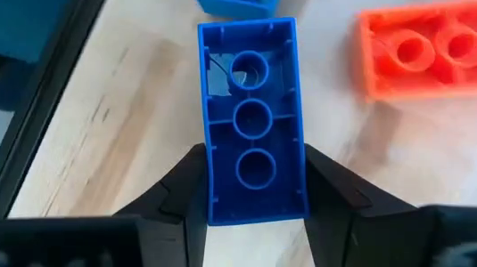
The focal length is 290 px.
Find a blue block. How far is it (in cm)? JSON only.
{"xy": [247, 48], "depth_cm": 10.0}
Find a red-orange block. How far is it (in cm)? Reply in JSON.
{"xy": [431, 44], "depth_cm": 10.2}
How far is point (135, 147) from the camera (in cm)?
13.8
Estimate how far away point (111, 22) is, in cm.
14.5
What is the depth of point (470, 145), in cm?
11.3
